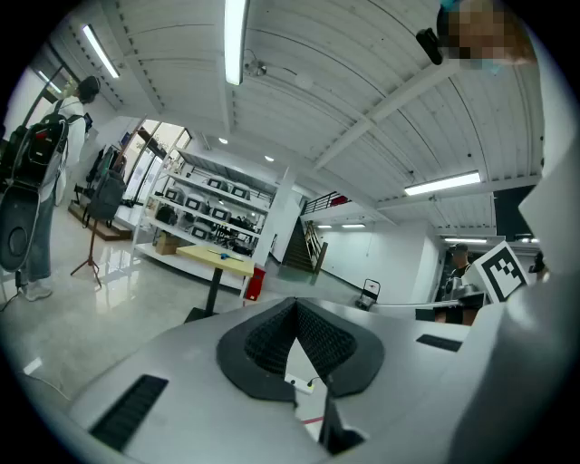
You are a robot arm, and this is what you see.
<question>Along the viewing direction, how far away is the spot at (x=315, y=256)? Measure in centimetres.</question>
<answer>From the viewpoint of this photo, the spot at (x=315, y=256) is 569.4 cm away.</answer>
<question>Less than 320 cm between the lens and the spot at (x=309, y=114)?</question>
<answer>yep</answer>
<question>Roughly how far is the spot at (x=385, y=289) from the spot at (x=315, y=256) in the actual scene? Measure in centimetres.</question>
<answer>The segment joining the spot at (x=385, y=289) and the spot at (x=315, y=256) has a length of 295.0 cm.</answer>
